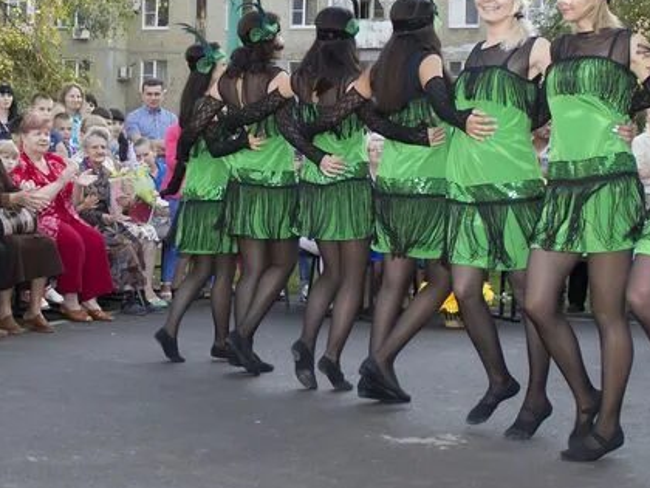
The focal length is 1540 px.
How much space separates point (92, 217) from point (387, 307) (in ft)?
22.6

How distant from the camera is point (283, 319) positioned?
14.7m

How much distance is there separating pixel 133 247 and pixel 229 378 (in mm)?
5663

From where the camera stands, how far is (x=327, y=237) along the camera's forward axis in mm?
9361

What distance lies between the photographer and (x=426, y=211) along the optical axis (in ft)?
27.9

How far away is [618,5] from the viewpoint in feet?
122

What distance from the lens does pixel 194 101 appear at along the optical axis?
10.3 m

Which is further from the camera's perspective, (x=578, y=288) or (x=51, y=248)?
(x=578, y=288)

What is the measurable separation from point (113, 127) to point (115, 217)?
72.6 inches

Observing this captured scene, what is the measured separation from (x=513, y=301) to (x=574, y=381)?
8.68 meters

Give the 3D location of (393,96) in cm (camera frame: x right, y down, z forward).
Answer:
(38, -82, 860)

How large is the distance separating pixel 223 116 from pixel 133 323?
14.6 feet

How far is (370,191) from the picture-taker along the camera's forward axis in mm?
9474

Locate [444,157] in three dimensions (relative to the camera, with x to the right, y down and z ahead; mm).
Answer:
(659, -478, 8485)

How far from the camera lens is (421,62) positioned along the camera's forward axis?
8516 millimetres

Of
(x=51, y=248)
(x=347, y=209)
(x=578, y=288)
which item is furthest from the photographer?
(x=578, y=288)

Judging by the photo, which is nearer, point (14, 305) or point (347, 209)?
point (347, 209)

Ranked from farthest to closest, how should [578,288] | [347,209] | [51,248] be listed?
[578,288]
[51,248]
[347,209]

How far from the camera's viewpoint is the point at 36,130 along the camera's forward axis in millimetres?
13573

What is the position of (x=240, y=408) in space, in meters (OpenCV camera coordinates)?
(-0.47, 0.92, 8.65)

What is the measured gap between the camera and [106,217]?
49.8ft

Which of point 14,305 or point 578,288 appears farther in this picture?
point 578,288

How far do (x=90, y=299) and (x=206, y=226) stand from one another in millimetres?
4290
